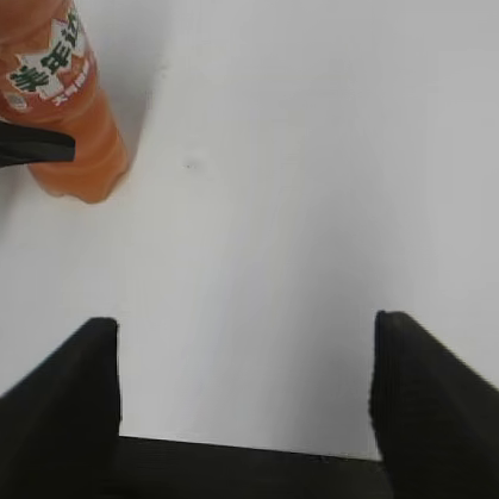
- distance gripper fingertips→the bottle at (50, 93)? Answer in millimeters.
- Around 229 mm, I'd say.
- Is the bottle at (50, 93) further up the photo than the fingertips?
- Yes.
